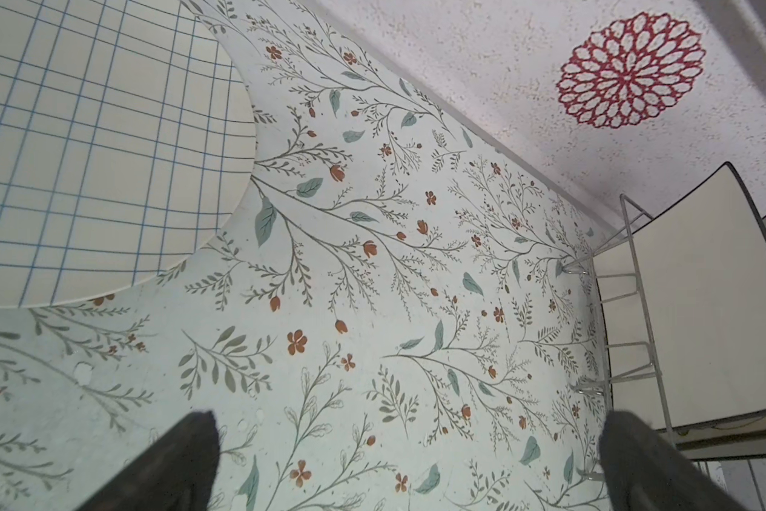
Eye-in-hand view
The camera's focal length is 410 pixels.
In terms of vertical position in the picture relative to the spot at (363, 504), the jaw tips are further up.
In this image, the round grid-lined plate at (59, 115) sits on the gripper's left.
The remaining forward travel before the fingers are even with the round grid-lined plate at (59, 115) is 20 cm.
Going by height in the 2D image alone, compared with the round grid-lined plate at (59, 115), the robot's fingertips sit lower.
